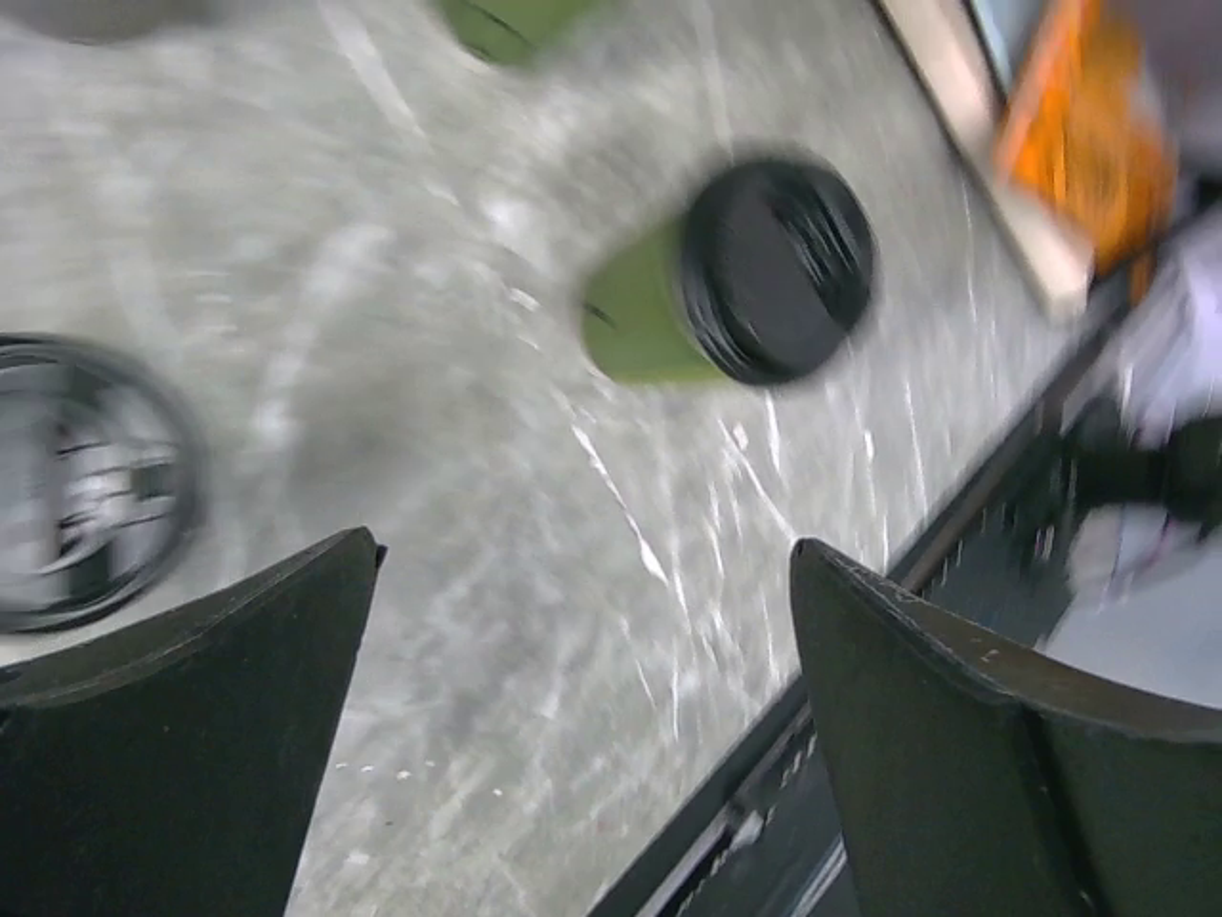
Sanity check: how long is the green paper cup at 745,287 really? (Unit: m) Tell me briefly.
Answer: around 0.112 m
Tell me if the green paper cup at 745,287 would slide into a 0.18 m opening without touching the sides.
Answer: yes
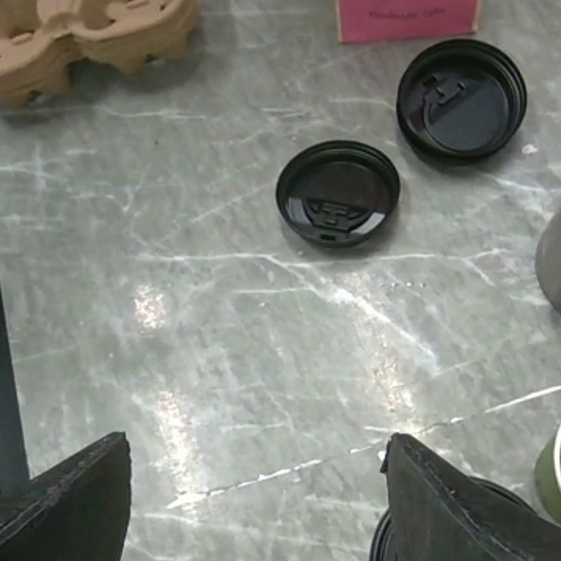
Tell me if the lid at 340,186 would slide into a 0.04 m opening without touching the sides.
Answer: no
